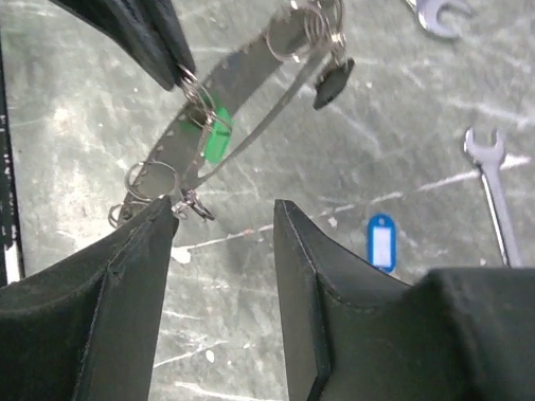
If the green tag @ 218,139 and the silver spanner @ 428,1 got mixed up and traded places, where would the silver spanner @ 428,1 sit relative to the green tag @ 218,139 afterward, right or left? Answer in JSON.
Answer: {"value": "left"}
If this photo were rotated 180 degrees, would the silver spanner @ 428,1 end up right of centre? Answer in JSON.
Answer: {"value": "no"}
